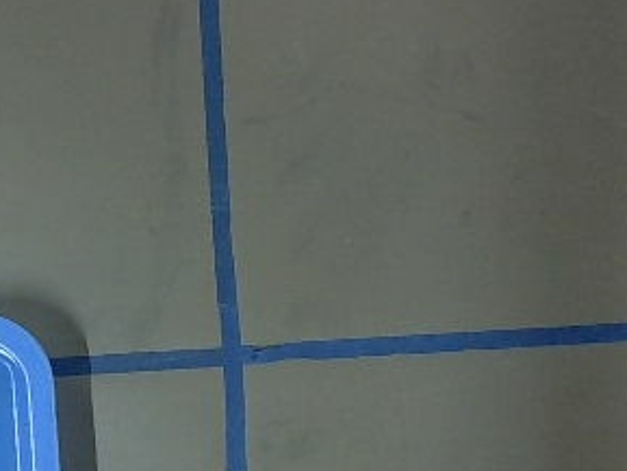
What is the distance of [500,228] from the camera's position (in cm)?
53.3

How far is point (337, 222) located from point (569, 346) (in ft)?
0.45

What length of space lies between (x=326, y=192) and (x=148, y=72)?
109mm

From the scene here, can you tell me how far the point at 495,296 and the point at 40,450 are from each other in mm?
245

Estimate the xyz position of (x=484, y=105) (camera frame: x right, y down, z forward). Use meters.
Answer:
(0.086, -0.066, 0.531)

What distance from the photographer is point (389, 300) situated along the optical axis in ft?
1.73

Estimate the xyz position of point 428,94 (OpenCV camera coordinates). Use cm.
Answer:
(5.7, -7.1, 52.7)

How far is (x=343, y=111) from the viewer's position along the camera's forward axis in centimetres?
52.3

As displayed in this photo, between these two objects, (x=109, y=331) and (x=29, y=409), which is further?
(x=109, y=331)

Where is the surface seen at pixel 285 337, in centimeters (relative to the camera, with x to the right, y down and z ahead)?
(-1.5, 5.3, 52.2)

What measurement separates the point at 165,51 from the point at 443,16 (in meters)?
0.14

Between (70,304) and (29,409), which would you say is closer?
(29,409)

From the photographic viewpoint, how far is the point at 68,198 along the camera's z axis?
50.8 centimetres

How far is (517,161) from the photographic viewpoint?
53.3cm

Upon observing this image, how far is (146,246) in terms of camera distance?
1.684ft

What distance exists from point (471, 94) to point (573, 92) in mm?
52

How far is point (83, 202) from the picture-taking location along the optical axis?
50.9 centimetres

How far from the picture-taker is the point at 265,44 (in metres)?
0.52

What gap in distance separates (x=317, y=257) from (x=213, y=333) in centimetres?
6.6

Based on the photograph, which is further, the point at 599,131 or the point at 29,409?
the point at 599,131

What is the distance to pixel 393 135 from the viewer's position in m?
0.53
